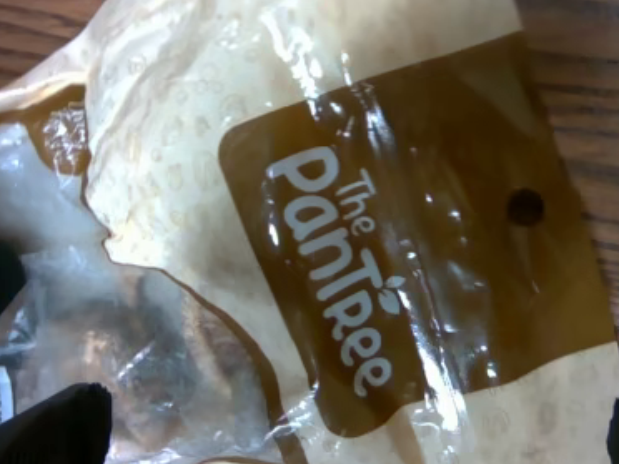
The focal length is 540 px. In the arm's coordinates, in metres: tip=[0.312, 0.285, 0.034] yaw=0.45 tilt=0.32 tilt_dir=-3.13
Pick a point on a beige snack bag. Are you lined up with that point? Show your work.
Beige snack bag: pixel (321, 167)
Going straight down, the gripper lands at: (402, 332)
Offset right in the image ≈ -0.019 m
Offset up in the image ≈ 0.037 m
Image right, in the arm's axes = (cos(yaw), sin(yaw)) = (cos(0.45), sin(0.45)) = (0.900, 0.435)
Image up, in the arm's axes = (-sin(yaw), cos(yaw)) = (-0.435, 0.900)
Move = offset right * image right + offset up * image up = -0.019 * (0.900, 0.435) + 0.037 * (-0.435, 0.900) = (-0.033, 0.025) m
Target = tip + move = (0.312, 0.285) + (-0.033, 0.025) = (0.279, 0.310) m
Distance to move = sqrt((-0.033)^2 + 0.025^2) = 0.041 m
Lined up (within 0.02 m)? 0.041 >= 0.02, so no
